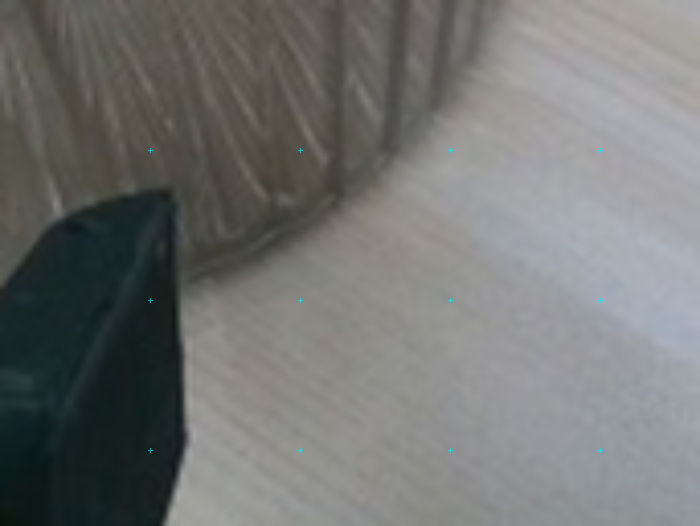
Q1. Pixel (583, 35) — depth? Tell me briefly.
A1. Pixel (583, 35) appears at a camera distance of 19.5 centimetres.

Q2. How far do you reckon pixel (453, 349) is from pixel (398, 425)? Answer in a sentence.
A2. In the real scene, pixel (453, 349) and pixel (398, 425) are separated by 1.4 centimetres, point to point.

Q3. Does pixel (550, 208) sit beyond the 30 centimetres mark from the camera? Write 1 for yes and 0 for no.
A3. 0

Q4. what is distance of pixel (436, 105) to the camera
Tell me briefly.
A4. Judging by eye, pixel (436, 105) is 18.5 centimetres from the camera.

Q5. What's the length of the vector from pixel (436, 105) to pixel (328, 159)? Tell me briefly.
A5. Pixel (436, 105) and pixel (328, 159) sit about 2.4 centimetres from each other.

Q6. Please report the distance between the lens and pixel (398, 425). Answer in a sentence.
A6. From where the picture was taken, pixel (398, 425) is about 16.2 centimetres away.

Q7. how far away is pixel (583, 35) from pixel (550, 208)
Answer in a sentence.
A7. The actual distance between pixel (550, 208) and pixel (583, 35) is close to 3.5 centimetres.

